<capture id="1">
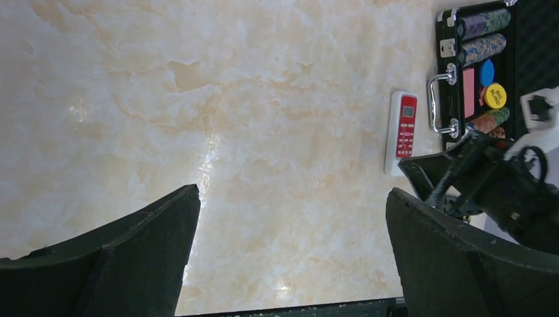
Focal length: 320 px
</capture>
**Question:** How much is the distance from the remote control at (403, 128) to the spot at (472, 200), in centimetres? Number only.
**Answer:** 18.2

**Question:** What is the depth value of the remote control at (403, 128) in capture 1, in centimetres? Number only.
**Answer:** 49.9

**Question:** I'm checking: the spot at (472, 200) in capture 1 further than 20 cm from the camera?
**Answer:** yep

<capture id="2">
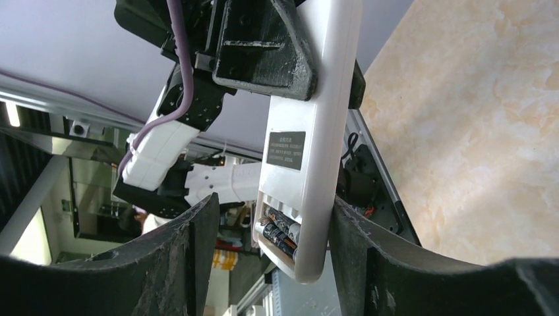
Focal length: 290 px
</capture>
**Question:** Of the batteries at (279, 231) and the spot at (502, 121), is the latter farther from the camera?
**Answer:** yep

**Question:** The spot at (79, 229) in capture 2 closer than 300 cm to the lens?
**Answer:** nope

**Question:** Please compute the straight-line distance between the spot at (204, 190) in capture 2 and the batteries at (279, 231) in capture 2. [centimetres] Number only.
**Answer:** 34.5

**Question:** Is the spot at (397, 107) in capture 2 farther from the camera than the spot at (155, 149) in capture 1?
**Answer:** yep

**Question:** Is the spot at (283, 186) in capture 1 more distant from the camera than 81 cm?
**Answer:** nope

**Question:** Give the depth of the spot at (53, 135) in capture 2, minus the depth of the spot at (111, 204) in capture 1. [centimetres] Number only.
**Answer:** 35.5

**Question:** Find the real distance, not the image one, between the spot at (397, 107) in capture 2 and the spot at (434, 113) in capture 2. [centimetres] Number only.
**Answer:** 8.7

